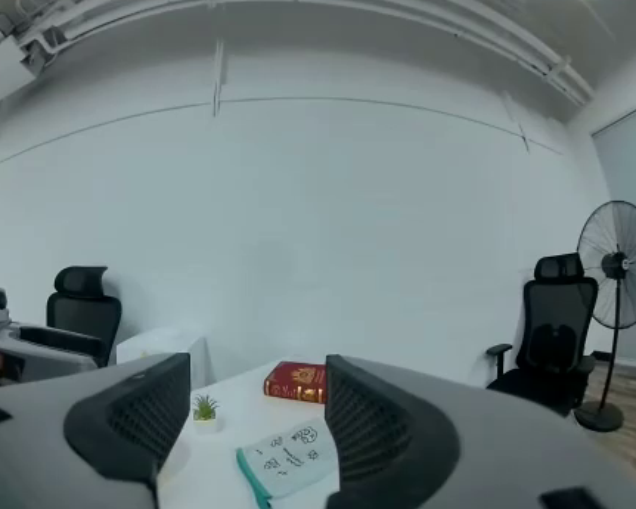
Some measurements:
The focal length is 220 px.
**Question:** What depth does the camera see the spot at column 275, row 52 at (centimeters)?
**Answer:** Relative to the camera, the spot at column 275, row 52 sits at a depth of 124.5 cm.

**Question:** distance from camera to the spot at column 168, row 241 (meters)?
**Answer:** In camera coordinates, the spot at column 168, row 241 has a depth of 0.986 m.

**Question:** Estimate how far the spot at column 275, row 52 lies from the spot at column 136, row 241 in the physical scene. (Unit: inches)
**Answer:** Measured in 3D, the distance from the spot at column 136, row 241 to the spot at column 275, row 52 is 63.2 in.

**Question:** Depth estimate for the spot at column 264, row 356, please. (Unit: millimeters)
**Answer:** The camera sees the spot at column 264, row 356 at a depth of 1031 mm.

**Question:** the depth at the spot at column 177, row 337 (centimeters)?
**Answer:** Looking through the camera, the spot at column 177, row 337 is about 82.1 cm away.

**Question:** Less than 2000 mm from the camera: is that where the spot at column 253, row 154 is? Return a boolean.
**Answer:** True

